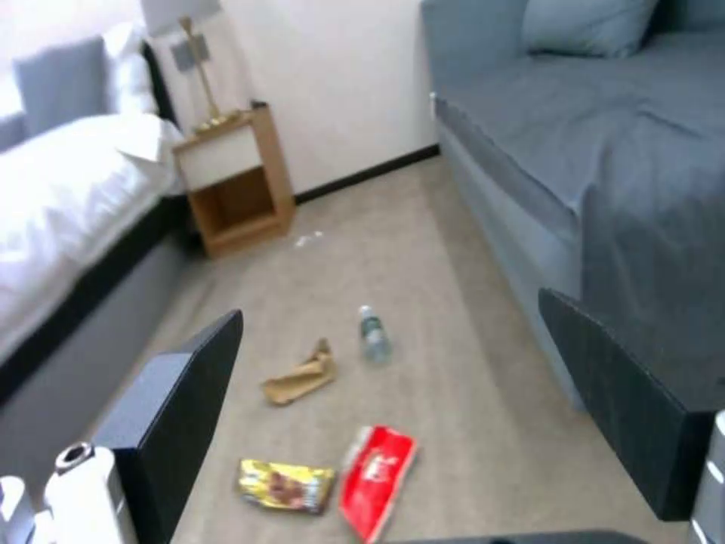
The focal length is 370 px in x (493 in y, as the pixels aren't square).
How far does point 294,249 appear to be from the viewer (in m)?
1.624

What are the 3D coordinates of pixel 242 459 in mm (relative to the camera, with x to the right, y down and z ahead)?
(-260, 311, 800)

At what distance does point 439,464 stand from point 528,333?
0.325 metres

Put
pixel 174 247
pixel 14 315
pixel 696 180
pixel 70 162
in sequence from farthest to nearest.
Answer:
pixel 174 247, pixel 70 162, pixel 14 315, pixel 696 180

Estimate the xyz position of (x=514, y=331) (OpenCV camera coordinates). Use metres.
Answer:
(0.348, 0.109, 0.849)

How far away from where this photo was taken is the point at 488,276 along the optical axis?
103.6cm

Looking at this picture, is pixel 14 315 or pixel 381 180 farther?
pixel 381 180

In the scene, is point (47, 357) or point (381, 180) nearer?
point (47, 357)

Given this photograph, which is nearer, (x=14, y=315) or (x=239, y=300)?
(x=14, y=315)

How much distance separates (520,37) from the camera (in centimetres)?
159.4

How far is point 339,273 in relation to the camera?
1.330m

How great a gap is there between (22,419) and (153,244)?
2.410ft

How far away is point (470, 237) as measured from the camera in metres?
1.240

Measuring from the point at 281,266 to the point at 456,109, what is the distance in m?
0.817

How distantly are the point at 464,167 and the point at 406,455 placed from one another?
716 millimetres

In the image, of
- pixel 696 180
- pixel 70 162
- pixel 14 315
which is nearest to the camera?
pixel 696 180

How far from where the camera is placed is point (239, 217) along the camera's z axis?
78.79 inches

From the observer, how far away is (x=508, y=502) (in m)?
0.575

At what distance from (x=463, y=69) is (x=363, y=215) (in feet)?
2.209

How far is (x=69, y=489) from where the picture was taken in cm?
6.1

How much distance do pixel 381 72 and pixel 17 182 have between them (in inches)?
57.42

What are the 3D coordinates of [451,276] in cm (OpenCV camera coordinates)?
(26.2, 1.8, 110.2)

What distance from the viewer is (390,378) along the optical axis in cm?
86.1
